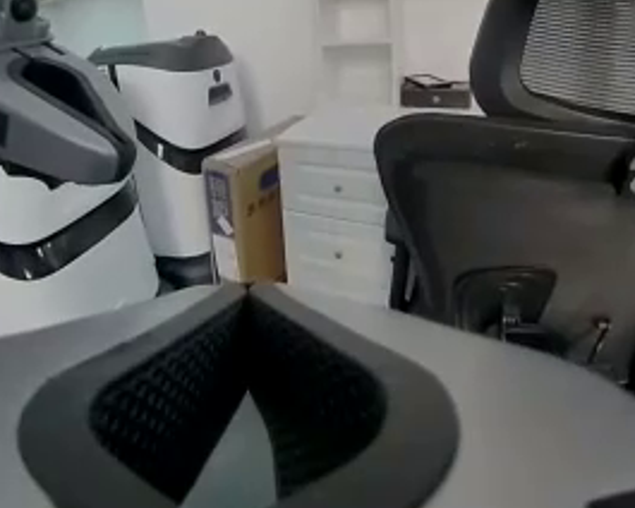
Could you estimate how far pixel (10, 29) is from the camera in cm? Answer: 13
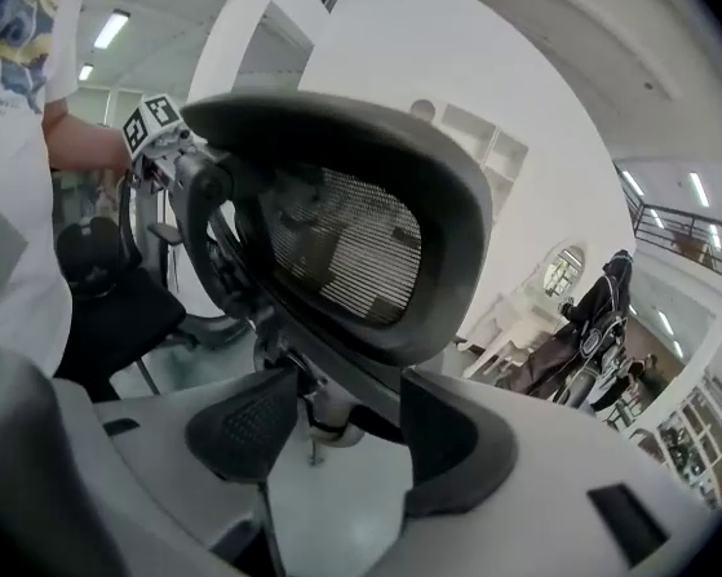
Could you estimate how far pixel (487, 141) is from the camera in cm? Answer: 118
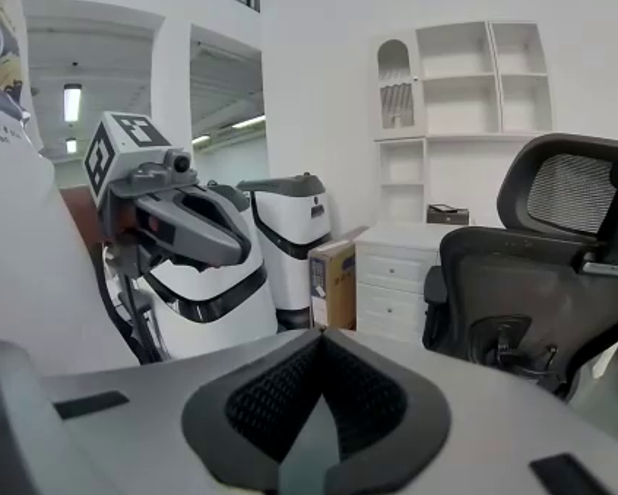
Could you estimate how far pixel (403, 145) is from the camera in cm? Answer: 113
